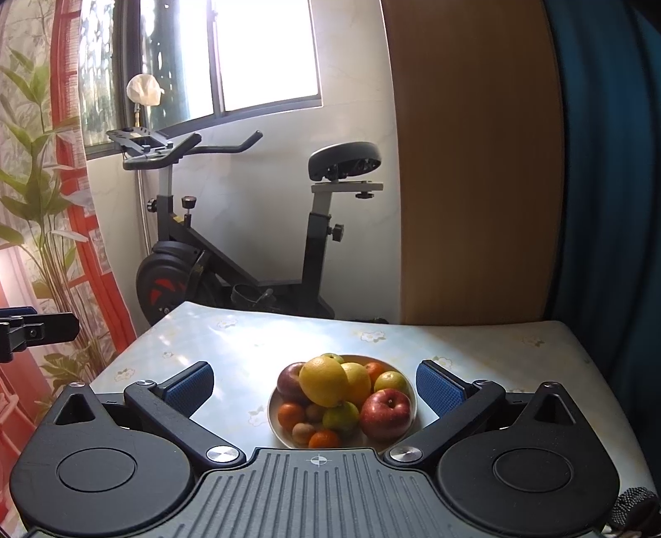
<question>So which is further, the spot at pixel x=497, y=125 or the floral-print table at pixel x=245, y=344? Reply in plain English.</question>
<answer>Farther: the floral-print table at pixel x=245, y=344</answer>
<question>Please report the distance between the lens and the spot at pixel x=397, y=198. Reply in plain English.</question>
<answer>Roughly 110.4 centimetres.</answer>
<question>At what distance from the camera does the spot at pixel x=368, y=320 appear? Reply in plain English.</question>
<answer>Estimated at 131.3 centimetres.</answer>
